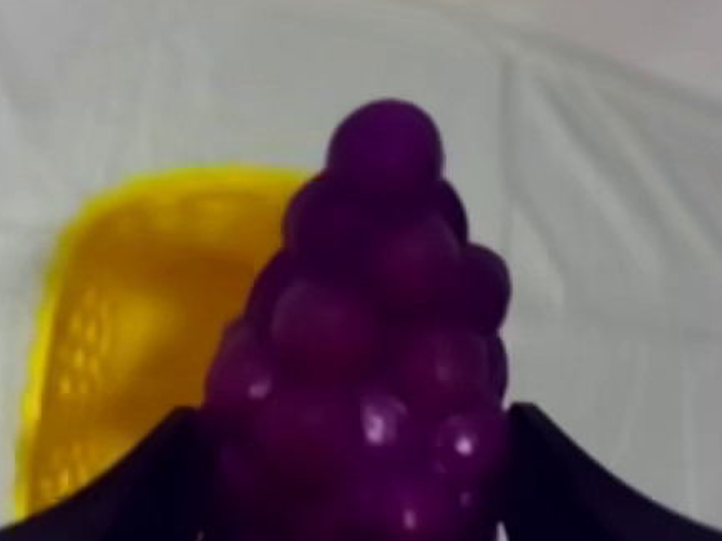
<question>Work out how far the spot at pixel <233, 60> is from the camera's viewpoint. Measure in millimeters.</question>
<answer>The range from the camera to the spot at pixel <233, 60> is 351 millimetres.</answer>
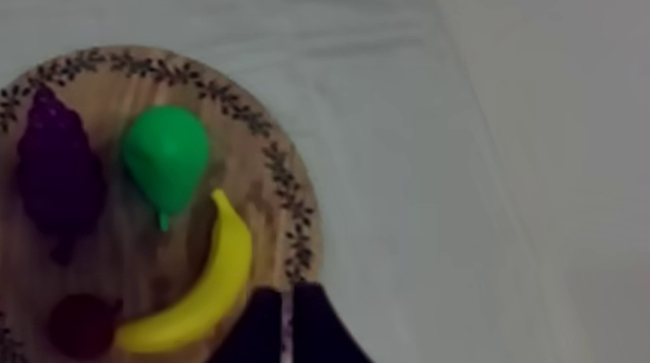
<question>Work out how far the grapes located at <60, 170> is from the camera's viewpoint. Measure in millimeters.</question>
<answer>The range from the camera to the grapes located at <60, 170> is 372 millimetres.</answer>
